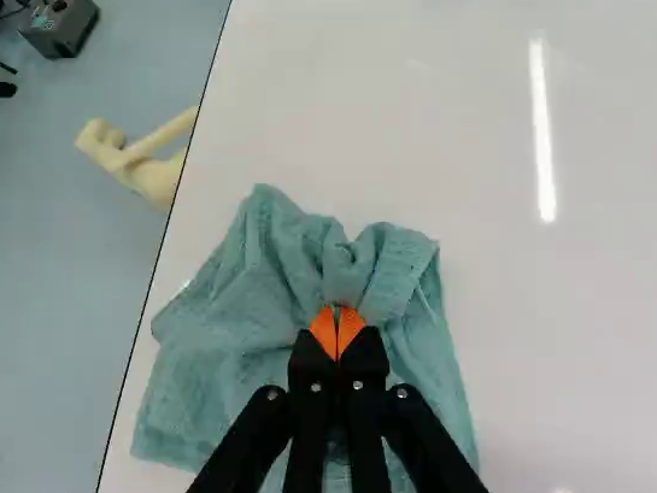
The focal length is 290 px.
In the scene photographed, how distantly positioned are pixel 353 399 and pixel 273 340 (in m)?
0.075

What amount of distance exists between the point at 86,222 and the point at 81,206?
0.088 m

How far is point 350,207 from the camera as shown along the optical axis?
0.222 metres

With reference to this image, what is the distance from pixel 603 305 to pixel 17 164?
2086 mm

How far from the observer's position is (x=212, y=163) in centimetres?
24.7

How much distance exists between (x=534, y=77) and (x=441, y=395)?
0.273m

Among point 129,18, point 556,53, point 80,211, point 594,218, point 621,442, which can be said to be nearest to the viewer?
point 621,442

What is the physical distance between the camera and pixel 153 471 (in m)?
0.166

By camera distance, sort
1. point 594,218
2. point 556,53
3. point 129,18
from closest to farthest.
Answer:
point 594,218
point 556,53
point 129,18

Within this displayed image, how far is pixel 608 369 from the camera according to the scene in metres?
0.163

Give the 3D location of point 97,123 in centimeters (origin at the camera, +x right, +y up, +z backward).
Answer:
(-93.2, 49.2, -121.2)

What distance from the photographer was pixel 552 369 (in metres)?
0.166

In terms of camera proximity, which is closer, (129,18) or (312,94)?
(312,94)

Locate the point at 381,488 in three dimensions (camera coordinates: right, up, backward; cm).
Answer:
(1.6, -7.5, -8.2)

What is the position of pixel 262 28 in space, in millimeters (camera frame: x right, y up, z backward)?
(-66, 216, -304)

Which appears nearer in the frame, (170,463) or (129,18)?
(170,463)

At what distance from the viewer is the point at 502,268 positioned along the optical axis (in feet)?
0.634

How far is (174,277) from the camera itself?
0.690ft

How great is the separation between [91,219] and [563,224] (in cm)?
152.6

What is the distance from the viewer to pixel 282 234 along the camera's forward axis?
0.207 m

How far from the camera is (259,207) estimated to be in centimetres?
22.1

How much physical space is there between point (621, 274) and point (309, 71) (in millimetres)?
293

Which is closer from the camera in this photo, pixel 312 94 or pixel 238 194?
pixel 238 194
